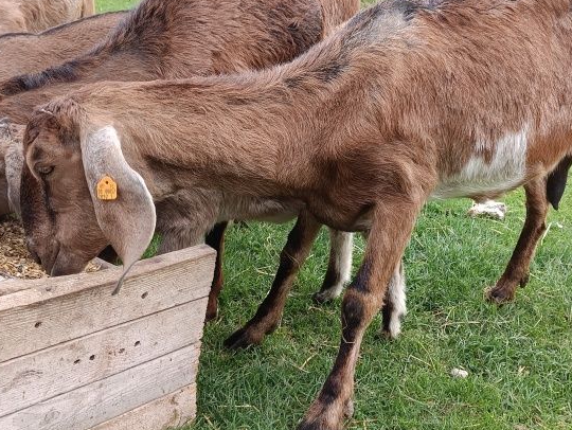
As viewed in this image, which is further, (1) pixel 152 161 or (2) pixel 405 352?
(2) pixel 405 352

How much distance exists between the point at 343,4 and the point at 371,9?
155 cm

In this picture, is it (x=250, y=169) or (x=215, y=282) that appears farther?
(x=215, y=282)

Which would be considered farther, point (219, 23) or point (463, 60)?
point (219, 23)

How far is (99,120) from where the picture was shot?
2904 millimetres

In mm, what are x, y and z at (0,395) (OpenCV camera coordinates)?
(-754, 477, 2391)

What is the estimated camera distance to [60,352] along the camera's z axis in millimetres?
2522

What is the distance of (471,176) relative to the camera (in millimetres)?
3566

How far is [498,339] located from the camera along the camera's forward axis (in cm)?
400

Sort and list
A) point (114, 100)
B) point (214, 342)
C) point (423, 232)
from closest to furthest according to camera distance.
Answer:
point (114, 100), point (214, 342), point (423, 232)

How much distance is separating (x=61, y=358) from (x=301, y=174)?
107 cm

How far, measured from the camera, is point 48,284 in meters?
2.47

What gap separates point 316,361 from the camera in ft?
12.0

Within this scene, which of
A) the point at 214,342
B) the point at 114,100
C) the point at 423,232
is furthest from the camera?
the point at 423,232

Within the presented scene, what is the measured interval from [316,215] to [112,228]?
2.90ft

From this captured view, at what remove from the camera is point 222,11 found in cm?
414

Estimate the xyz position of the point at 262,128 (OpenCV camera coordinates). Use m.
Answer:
(-0.08, -0.30, 3.09)

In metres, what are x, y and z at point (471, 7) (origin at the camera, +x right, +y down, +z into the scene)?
(0.78, -0.87, 3.63)

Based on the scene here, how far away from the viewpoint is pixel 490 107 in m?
3.51

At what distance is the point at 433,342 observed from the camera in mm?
3955

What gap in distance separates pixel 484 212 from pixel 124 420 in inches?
132

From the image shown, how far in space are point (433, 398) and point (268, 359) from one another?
68cm

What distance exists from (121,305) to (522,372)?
1.94 m
